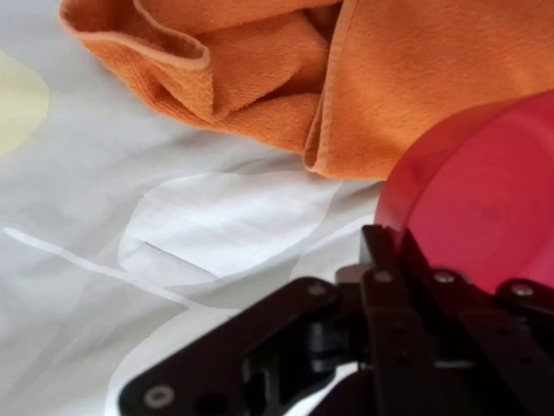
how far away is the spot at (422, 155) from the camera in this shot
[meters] 0.166 metres
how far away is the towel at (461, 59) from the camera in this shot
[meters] 0.275 metres
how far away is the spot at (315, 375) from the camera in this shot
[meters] 0.122 metres
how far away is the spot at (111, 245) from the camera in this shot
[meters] 0.313 metres
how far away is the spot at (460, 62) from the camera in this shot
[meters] 0.276 metres
